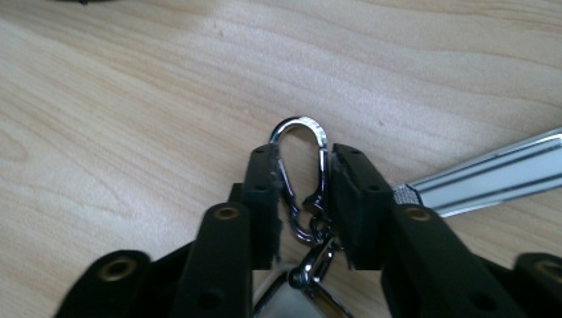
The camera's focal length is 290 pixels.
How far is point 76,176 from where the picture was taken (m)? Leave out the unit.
0.114
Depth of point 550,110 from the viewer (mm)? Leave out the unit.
112
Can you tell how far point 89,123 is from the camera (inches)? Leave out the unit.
4.6
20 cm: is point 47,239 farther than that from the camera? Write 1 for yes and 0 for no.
0
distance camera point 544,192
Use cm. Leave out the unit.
10.8
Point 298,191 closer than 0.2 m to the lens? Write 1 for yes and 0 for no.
1
